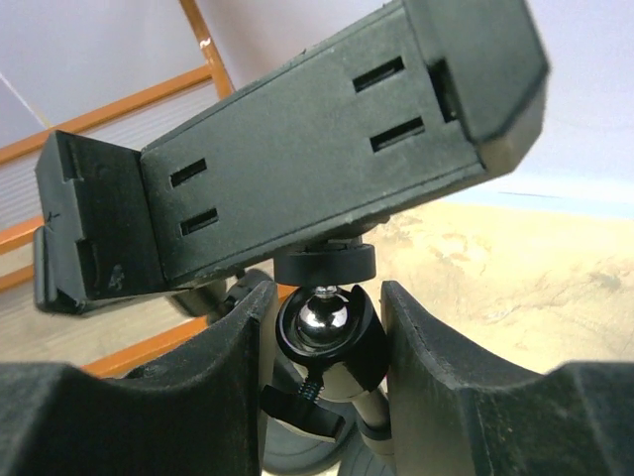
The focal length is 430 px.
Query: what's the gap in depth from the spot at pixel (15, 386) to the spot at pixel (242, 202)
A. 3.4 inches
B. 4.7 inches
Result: A.
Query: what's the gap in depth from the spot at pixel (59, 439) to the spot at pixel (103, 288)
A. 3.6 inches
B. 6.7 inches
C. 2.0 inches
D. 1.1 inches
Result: A.
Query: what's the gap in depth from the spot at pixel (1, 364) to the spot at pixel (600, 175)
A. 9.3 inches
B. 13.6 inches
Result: B.
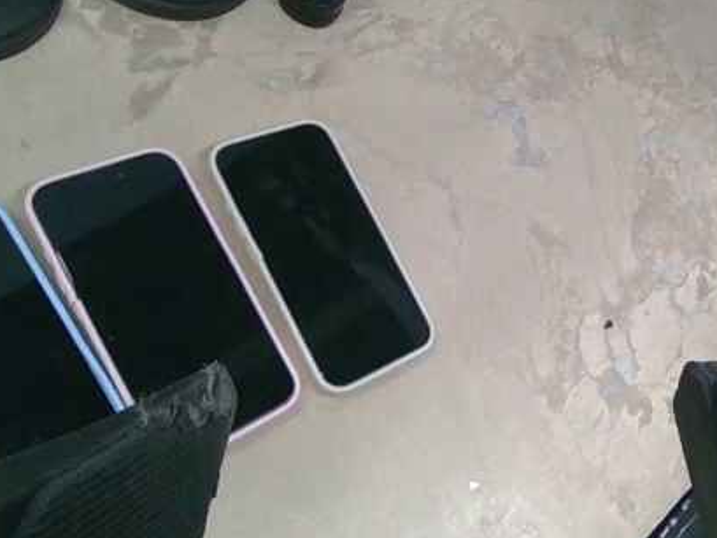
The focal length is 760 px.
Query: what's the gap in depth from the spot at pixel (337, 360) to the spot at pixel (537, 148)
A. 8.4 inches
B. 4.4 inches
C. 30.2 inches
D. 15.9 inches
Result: B.
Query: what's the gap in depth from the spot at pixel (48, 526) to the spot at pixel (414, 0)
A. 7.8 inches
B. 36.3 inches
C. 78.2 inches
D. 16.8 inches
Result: D.
